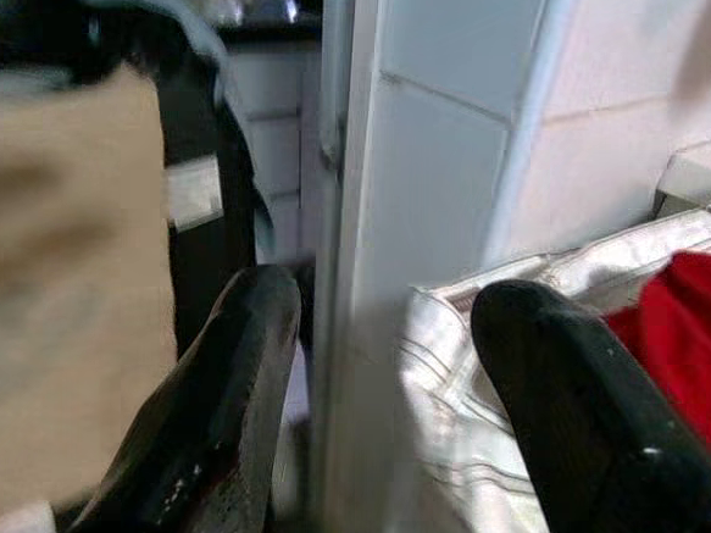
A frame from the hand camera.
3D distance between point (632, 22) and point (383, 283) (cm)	25
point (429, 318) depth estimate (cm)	25
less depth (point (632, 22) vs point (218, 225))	point (632, 22)
